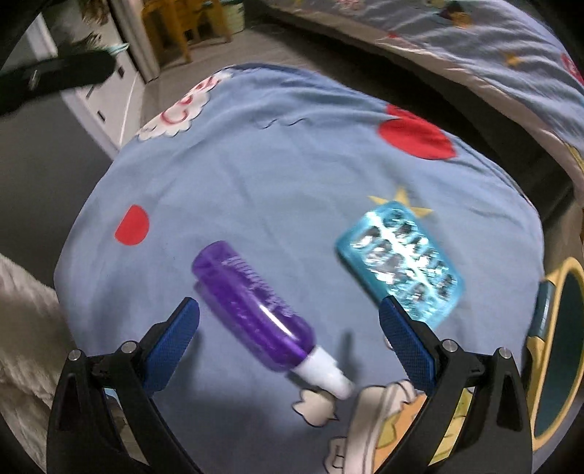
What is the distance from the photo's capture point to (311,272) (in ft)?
0.504

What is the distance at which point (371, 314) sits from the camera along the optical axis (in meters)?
0.140

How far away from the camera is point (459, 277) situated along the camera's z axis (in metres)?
0.135

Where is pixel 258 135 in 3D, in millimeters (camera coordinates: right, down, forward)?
(-30, -102, 202)

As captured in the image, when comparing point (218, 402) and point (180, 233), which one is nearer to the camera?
point (218, 402)

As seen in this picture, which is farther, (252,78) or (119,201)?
(252,78)

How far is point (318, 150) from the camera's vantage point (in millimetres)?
192

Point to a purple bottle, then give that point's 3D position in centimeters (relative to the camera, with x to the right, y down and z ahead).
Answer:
(256, 306), at (-1.9, 3.8, 12.2)

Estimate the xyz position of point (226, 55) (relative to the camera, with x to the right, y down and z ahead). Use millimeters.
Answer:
(-292, -857, 757)

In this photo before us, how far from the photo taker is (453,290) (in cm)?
13.1

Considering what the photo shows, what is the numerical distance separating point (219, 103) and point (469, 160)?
292mm

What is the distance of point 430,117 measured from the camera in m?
0.529

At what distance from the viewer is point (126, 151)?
0.206m

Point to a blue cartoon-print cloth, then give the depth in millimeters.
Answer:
(277, 175), 184 millimeters

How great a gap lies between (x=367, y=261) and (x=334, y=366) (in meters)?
0.072

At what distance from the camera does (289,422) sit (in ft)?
0.374

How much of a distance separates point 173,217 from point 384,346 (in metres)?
0.191

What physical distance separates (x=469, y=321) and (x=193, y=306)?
0.642 feet

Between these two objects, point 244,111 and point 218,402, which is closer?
point 218,402

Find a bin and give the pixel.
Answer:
(558, 346)

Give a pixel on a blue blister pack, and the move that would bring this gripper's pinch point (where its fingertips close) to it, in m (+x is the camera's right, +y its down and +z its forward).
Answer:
[401, 255], offset (0.078, -0.025, 0.015)
